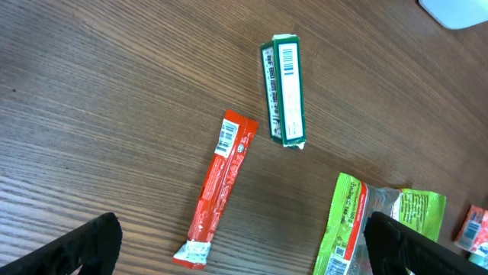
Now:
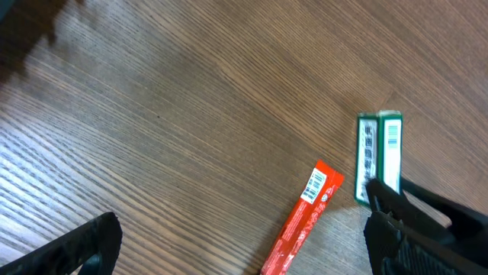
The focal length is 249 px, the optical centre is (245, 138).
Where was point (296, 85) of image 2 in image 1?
[183, 30]
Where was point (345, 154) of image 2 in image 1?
[256, 99]
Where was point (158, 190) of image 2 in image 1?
[41, 177]
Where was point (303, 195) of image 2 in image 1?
[216, 150]
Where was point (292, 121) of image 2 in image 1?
[187, 72]
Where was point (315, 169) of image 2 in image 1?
[224, 120]
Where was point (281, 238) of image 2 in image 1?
[201, 199]
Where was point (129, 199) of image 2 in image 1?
[4, 195]
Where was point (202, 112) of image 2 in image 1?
[73, 77]
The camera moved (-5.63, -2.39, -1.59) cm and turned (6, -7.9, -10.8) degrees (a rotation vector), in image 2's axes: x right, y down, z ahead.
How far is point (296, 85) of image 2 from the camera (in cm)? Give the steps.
Match in image 1: (183, 30)
Lens distortion: small
Corrected for the turn = (183, 30) rotated by (-6, 7.9, 10.8) degrees = (238, 55)
Disparity in x = 238 - 296 = -58 px
Pixels from centre = 238 - 245 = -7 px
Depth = (focal length * move right - pixels from centre * move ahead) / disparity = (249 * (-5.63) - (-7) * (-1.59)) / (-58) = (-1401.87 - 11.13) / (-58) = -1413 / (-58) = 24.4 cm
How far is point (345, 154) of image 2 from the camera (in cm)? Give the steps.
Match in image 1: (256, 99)
Lens distortion: small
Corrected for the turn = (256, 99) rotated by (-6, 7.9, 10.8) degrees = (295, 131)
Disparity in x = 295 - 345 = -50 px
Pixels from centre = 295 - 245 = 50 px
Depth = (focal length * move right - pixels from centre * move ahead) / disparity = (249 * (-5.63) - 50 * (-1.59)) / (-50) = (-1401.87 - (-79.5)) / (-50) = -1322.37 / (-50) = 26.4 cm
